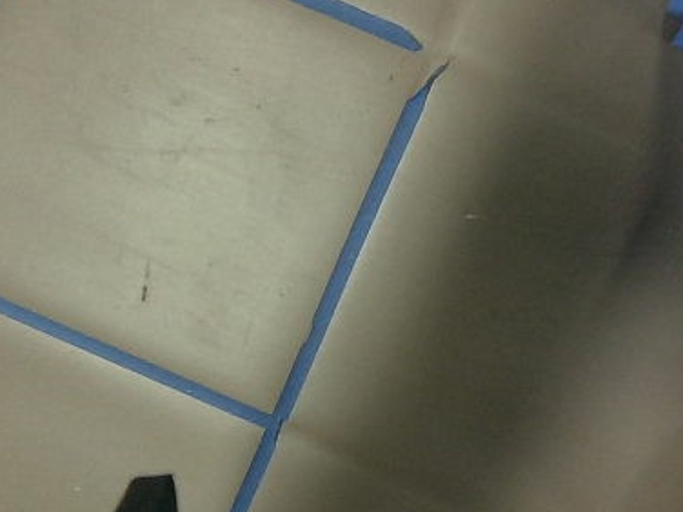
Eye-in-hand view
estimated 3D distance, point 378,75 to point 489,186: 8.4cm
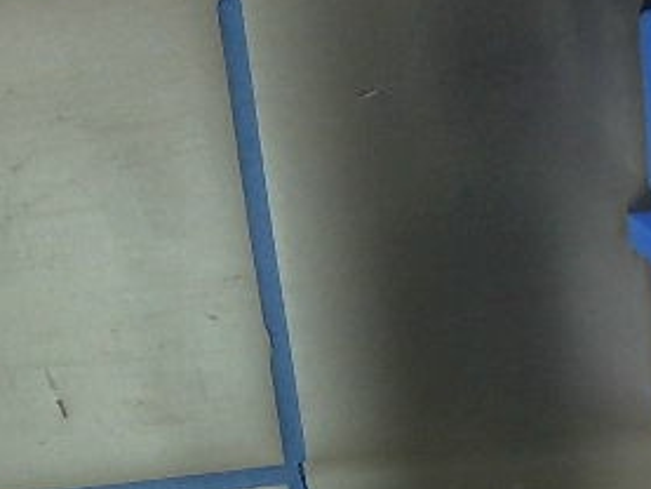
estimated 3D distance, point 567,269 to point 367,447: 11.7cm
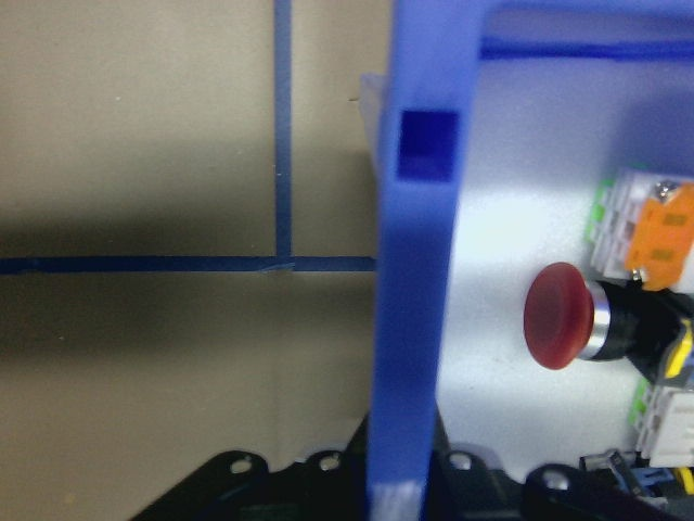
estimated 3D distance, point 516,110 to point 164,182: 21.0cm
